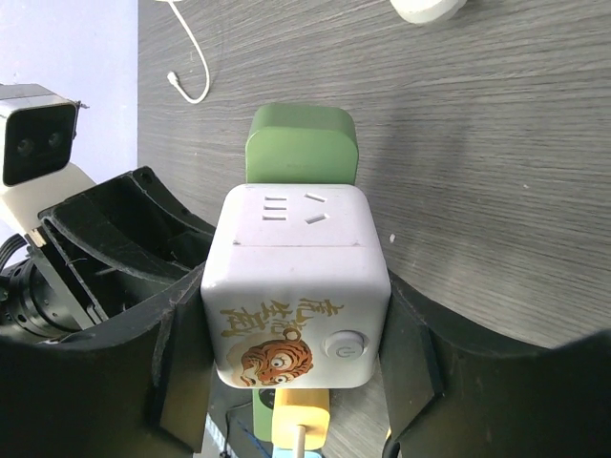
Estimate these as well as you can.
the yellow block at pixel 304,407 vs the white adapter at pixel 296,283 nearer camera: the white adapter
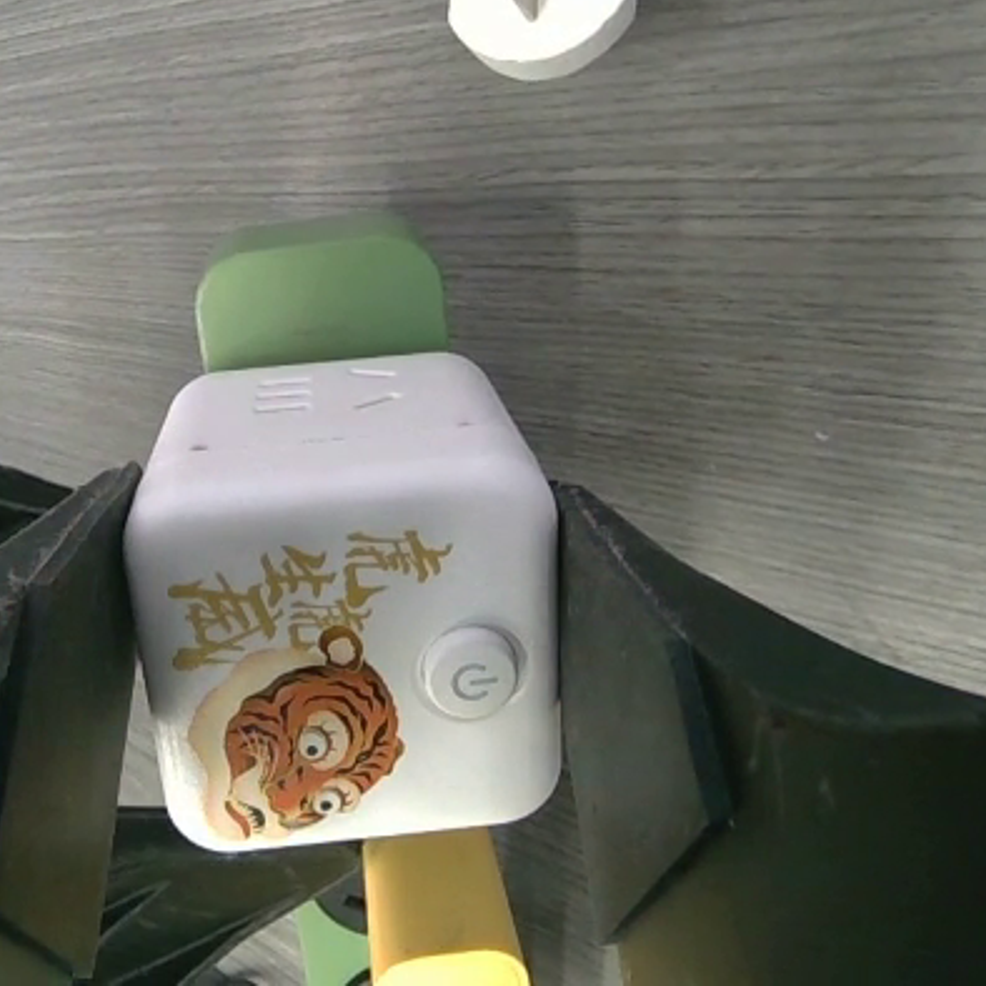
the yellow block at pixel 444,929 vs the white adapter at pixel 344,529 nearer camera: the white adapter
